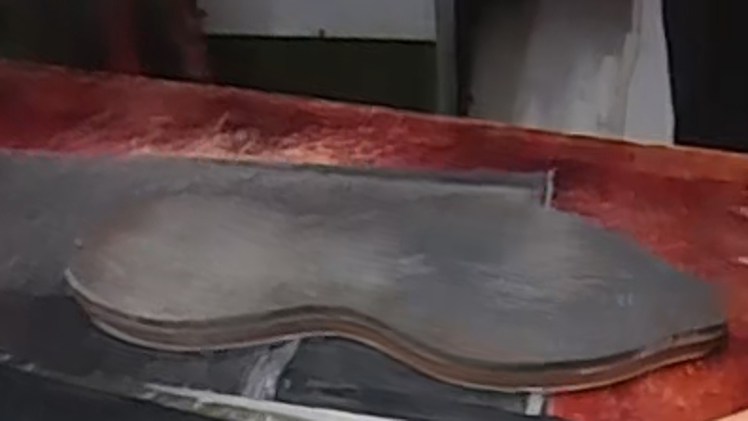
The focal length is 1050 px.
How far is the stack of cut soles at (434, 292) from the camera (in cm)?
52.9
